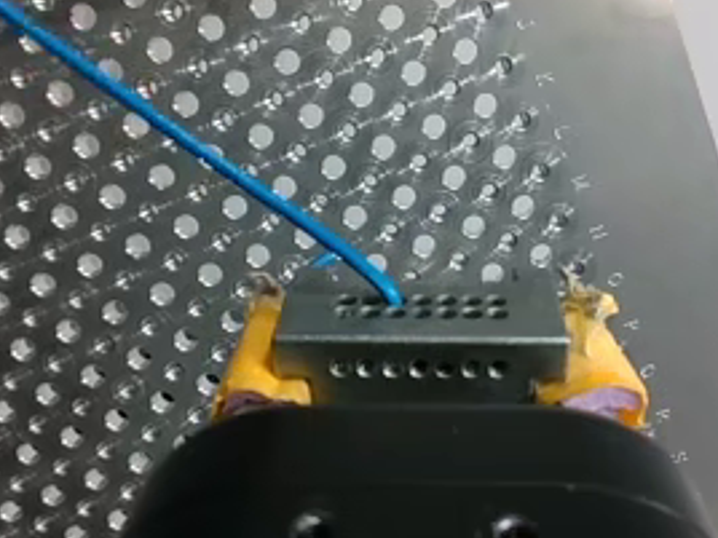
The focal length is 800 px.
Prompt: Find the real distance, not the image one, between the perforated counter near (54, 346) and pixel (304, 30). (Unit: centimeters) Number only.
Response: 17.0

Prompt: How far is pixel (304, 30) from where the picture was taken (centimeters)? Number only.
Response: 31.9

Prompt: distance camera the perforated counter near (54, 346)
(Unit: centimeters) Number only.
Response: 35.6

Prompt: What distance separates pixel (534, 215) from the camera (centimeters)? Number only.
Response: 32.8

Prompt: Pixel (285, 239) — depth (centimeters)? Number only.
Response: 33.7

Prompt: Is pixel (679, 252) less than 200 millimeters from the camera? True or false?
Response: False.

